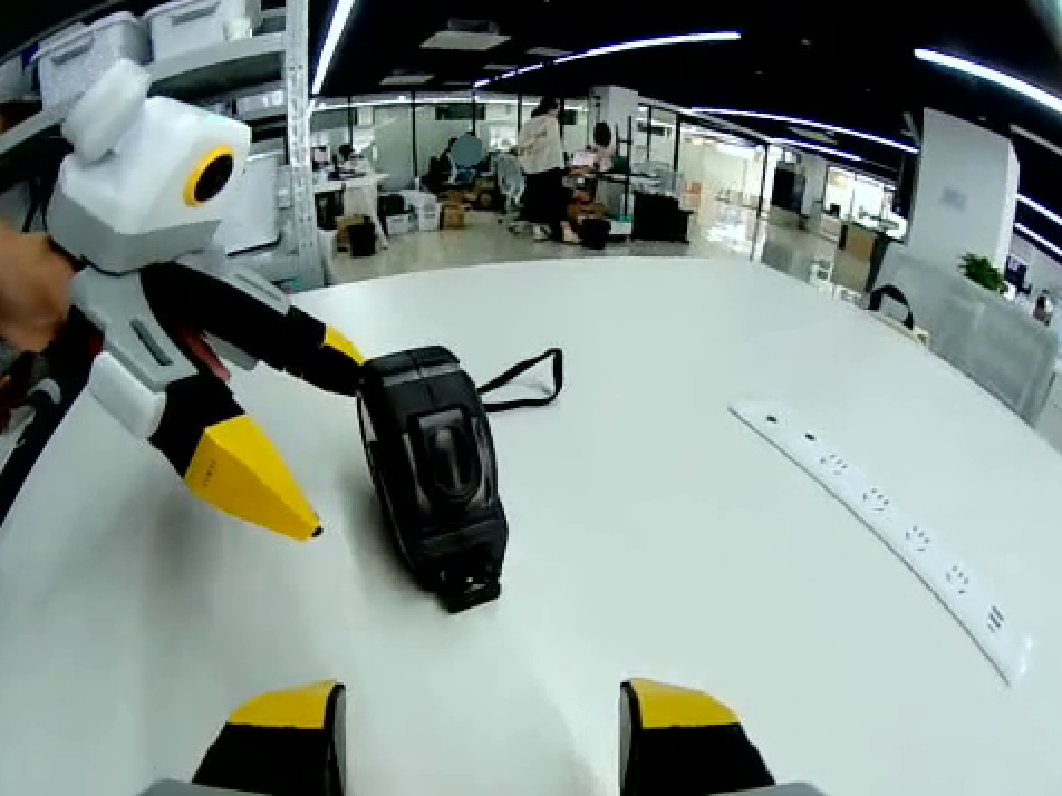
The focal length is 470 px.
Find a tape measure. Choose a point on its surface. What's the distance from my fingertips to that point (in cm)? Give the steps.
Where the fingertips would meet: at (499, 679), depth ≈ 12.5 cm
Tape measure: at (436, 473), depth ≈ 17.1 cm
Ahead = object depth − fingertip depth = 17.1 − 12.5 = 4.6 cm
Right of the fingertips ≈ -2.2 cm
Down from the fingertips ≈ -5.8 cm
Total distance = √(ahead² + right² + down²) = √(4.6² + (-2.2)² + (-5.8)²) = 7.7 cm
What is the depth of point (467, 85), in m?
4.719
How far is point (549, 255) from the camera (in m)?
3.612
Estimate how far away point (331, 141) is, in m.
4.662
